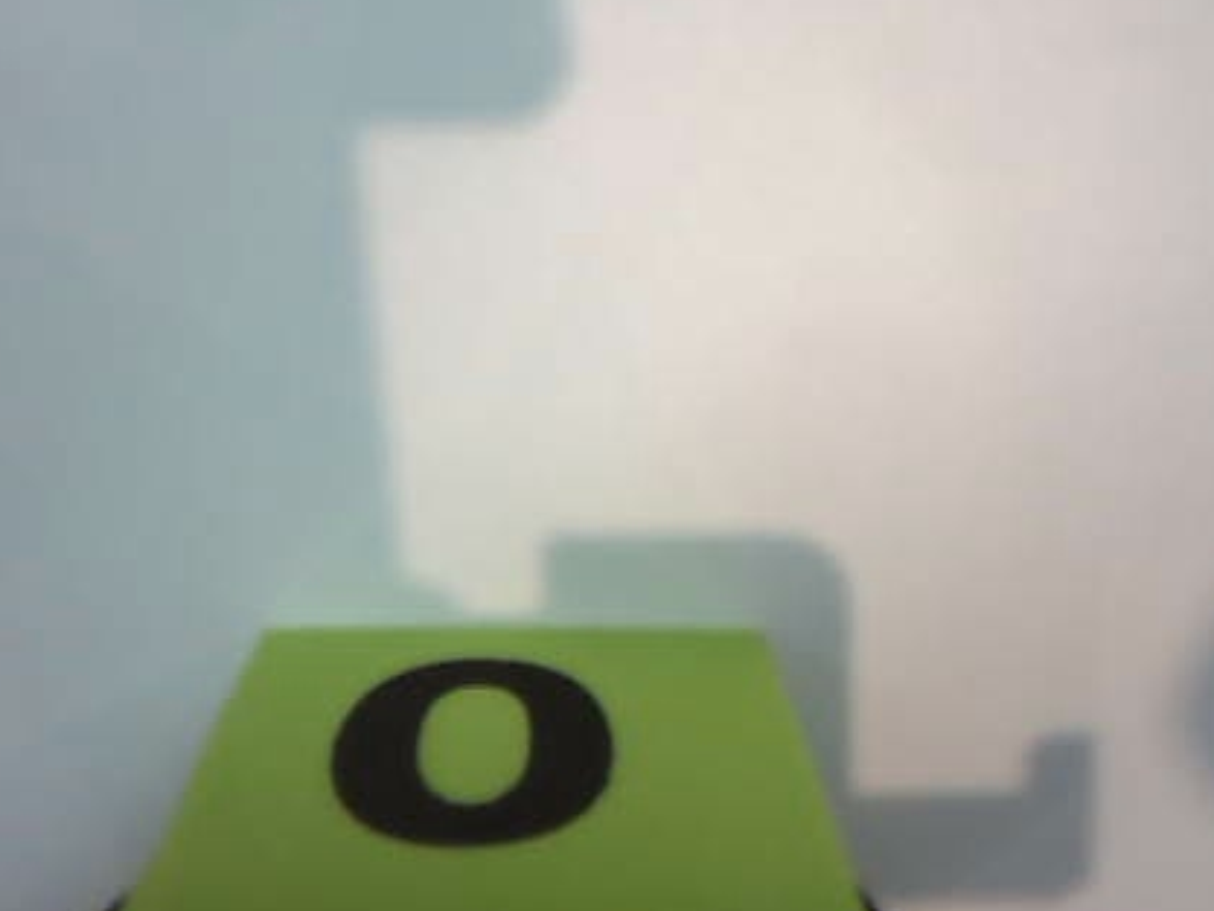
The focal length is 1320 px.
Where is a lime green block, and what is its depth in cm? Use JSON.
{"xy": [449, 874], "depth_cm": 8.0}
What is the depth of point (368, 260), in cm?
12.3
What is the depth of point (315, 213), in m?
0.12
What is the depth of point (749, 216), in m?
0.12
